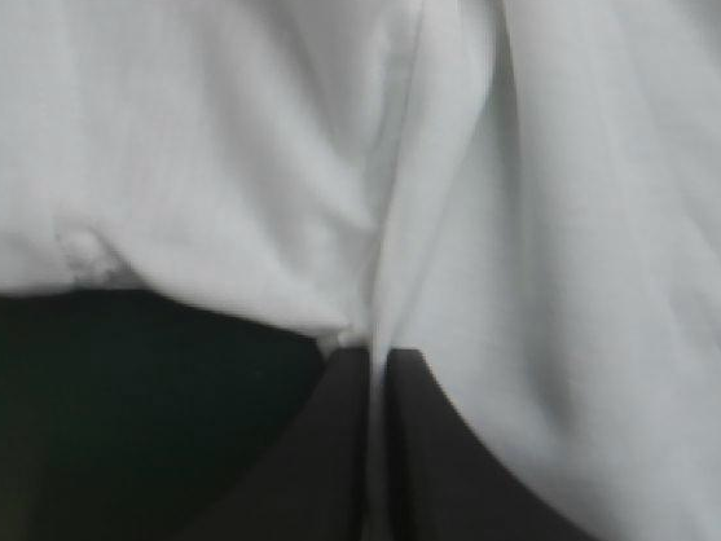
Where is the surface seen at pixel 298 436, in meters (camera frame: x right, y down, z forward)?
(-0.008, 0.022, 0.088)

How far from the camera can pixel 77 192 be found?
0.399 ft

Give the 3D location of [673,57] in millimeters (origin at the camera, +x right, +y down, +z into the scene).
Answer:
(67, -46, 134)

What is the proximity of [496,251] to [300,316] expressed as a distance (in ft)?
0.133

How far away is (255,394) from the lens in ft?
0.398

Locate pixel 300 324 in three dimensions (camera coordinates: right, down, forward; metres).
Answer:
(-0.011, 0.010, 0.121)

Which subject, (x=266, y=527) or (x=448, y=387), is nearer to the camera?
(x=266, y=527)

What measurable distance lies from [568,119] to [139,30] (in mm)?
87

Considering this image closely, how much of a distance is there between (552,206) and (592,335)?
0.026m

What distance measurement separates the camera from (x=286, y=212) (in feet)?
0.399

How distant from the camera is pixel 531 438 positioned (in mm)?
123

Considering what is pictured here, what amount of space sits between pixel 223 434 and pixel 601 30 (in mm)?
110

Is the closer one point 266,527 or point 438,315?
point 266,527

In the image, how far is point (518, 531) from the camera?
6.6cm

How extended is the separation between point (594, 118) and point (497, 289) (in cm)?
3.9

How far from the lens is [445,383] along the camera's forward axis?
0.123 m

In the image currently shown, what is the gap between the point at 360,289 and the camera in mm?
123

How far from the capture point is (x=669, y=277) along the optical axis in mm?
129

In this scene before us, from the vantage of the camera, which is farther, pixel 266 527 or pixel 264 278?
pixel 264 278

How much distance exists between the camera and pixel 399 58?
12.3 centimetres

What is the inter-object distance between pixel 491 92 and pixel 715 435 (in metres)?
0.081
